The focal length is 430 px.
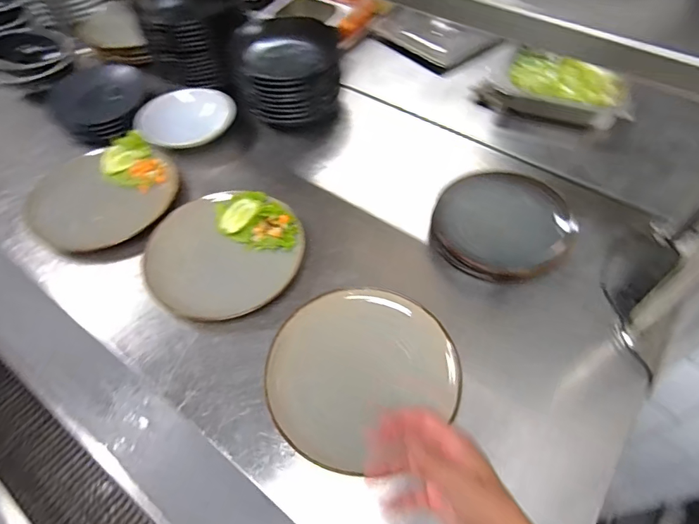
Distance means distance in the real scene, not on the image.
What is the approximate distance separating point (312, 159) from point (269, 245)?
0.987ft

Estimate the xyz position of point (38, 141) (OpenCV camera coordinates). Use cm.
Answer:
(-66.7, -25.9, 92.7)

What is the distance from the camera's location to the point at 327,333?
63.9 cm

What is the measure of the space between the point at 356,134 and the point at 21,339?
1.409 metres

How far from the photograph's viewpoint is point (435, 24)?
3.768ft

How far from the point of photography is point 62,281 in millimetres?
713

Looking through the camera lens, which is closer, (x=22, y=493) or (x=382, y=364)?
(x=382, y=364)

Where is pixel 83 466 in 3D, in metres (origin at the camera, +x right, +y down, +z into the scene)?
(-0.804, 0.618, 1.304)

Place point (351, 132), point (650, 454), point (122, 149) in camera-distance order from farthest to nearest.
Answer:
point (351, 132)
point (122, 149)
point (650, 454)

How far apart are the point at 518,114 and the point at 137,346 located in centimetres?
88.5

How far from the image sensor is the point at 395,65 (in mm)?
1084

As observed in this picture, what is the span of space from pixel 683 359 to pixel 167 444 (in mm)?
1367

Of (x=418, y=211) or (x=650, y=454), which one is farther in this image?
(x=418, y=211)

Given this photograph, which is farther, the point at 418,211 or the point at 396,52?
the point at 396,52

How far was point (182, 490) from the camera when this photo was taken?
1.310 metres

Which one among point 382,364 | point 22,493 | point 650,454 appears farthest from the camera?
point 22,493

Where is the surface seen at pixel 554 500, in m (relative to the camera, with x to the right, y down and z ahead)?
(0.253, 0.295, 0.534)

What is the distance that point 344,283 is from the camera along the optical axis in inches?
28.25

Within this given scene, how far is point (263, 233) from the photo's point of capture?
737mm

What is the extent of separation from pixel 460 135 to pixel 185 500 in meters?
1.285

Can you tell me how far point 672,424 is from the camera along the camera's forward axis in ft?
2.072

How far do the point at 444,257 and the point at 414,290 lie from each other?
83 millimetres

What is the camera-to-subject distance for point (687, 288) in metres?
0.535
